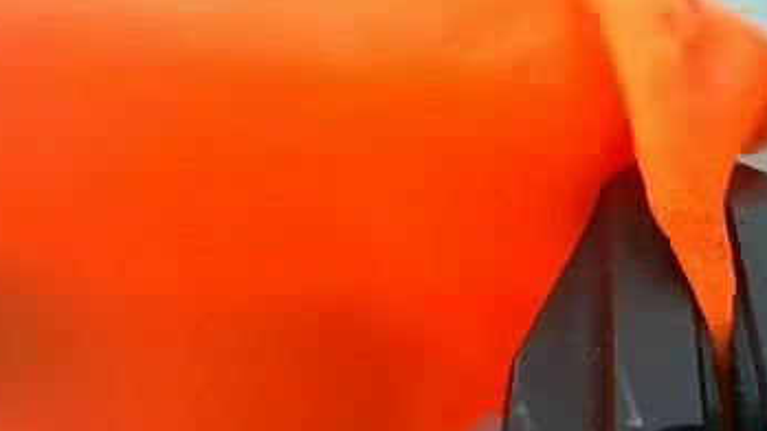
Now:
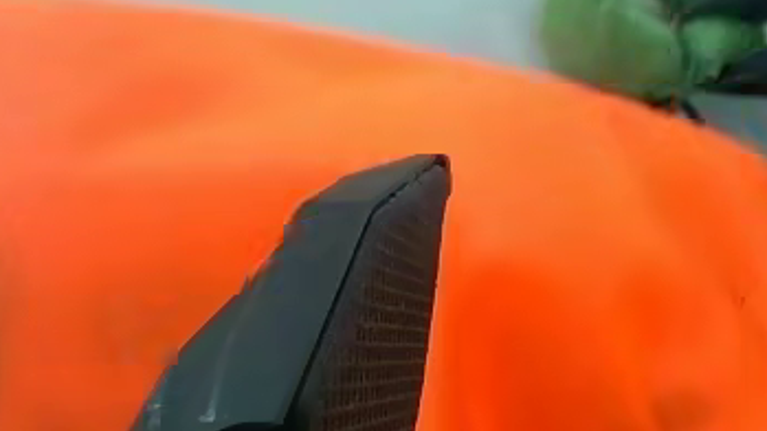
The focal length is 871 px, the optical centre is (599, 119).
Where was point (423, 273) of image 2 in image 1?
on the gripper
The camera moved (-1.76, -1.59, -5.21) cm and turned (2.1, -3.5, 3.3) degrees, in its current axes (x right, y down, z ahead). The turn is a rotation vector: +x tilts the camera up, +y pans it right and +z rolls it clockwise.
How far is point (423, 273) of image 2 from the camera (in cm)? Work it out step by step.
In image 1: it moves with the camera, so can't triangulate
Estimated depth ≈ 9.3 cm
